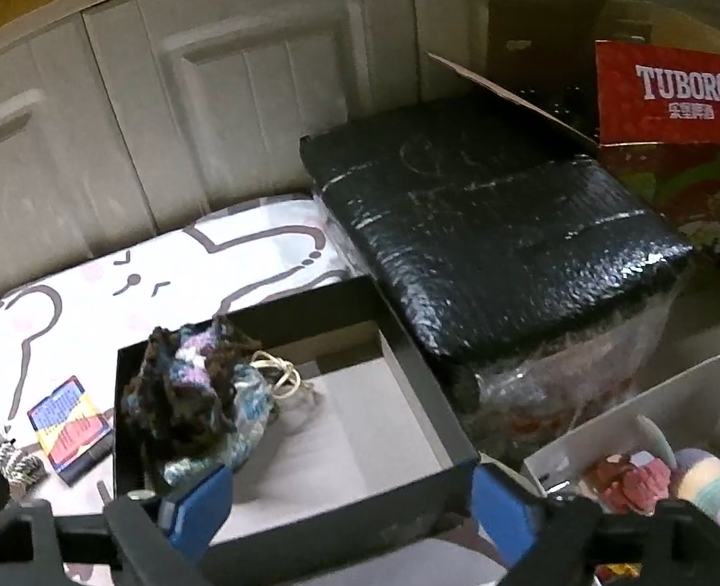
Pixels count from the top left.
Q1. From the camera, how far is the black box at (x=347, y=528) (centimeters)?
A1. 24.0 cm.

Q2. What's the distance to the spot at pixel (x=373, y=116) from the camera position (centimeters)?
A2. 55.3 cm.

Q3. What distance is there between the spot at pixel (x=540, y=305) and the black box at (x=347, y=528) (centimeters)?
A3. 19.0 cm.

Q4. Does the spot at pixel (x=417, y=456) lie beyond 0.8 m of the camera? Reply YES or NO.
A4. NO.

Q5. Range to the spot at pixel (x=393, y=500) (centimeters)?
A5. 23.9 cm.

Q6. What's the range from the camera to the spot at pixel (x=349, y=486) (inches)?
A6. 12.1 in.

